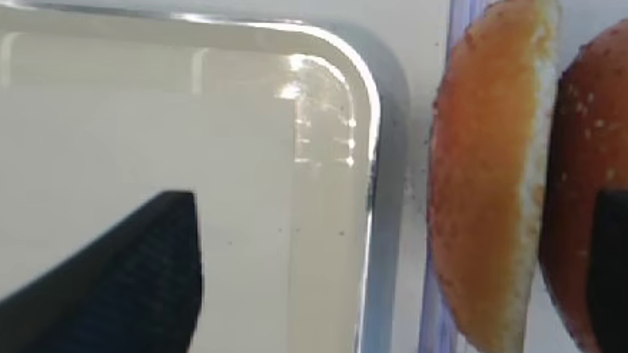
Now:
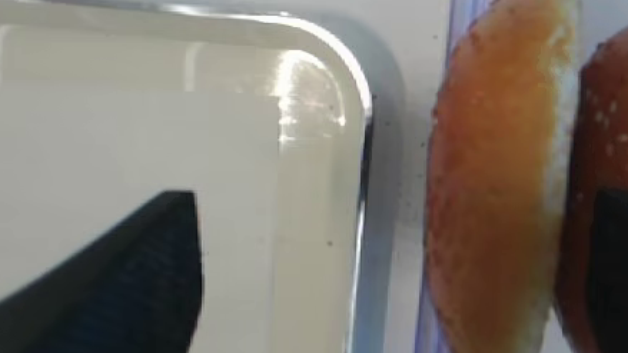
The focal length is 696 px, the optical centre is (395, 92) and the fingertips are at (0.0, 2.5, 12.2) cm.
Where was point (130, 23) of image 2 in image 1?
[142, 30]
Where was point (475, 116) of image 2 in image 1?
[469, 104]
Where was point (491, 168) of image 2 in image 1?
[482, 147]
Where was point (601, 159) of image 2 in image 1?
[581, 142]
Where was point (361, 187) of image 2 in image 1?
[370, 183]
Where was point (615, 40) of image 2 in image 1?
[594, 42]
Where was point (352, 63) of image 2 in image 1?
[362, 67]
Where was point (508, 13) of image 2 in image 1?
[497, 17]
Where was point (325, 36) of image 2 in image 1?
[337, 42]
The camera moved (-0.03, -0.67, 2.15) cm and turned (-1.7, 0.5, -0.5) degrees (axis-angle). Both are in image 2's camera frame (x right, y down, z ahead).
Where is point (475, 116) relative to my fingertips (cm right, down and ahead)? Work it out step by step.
Same point in image 1: (469, 104)
Lens distortion: small
With the camera's turn undone = (469, 104) rotated by (1.7, -0.5, 0.5) degrees = (463, 84)
Parallax in y = 84 - 116 = -32 px
Pixels from centre = 84 - 92 = -8 px
Depth = (focal length · move down - pixels from centre · move ahead) / parallax = (696 · (-0.67) - (-8) · 2.15) / (-32) = (-466.32 - (-17.2)) / (-32) = -449.12 / (-32) = 14.0 cm
Right of the camera = (x - centre x) · depth / focal length = (475 - 395) · 14.0 / 696 = 1.6 cm
Down from the camera = (y - centre y) · depth / focal length = (116 - 92) · 14.0 / 696 = 0.5 cm
From the fingertips = (right, down, depth) - fingertips = (1.6, 0.5, 14.0) - (0.0, 2.5, 12.2) = (1.6, -2.0, 1.8) cm
If I closed now, would that point be between the fingertips? no
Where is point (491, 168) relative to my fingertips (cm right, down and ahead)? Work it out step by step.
Same point in image 1: (482, 147)
Lens distortion: small
With the camera's turn undone = (482, 147) rotated by (1.7, -0.5, 0.5) degrees = (475, 127)
Parallax in y = 127 - 168 = -41 px
Pixels from centre = 127 - 92 = 35 px
Depth = (focal length · move down - pixels from centre · move ahead) / parallax = (696 · (-0.67) - 35 · 2.15) / (-41) = (-466.32 - 75.25) / (-41) = -541.57 / (-41) = 13.2 cm
Right of the camera = (x - centre x) · depth / focal length = (491 - 395) · 13.2 / 696 = 1.8 cm
Down from the camera = (y - centre y) · depth / focal length = (168 - 92) · 13.2 / 696 = 1.4 cm
From the fingertips = (right, down, depth) - fingertips = (1.8, 1.4, 13.2) - (0.0, 2.5, 12.2) = (1.8, -1.1, 1.0) cm
If I closed now, would that point be between the fingertips? maybe
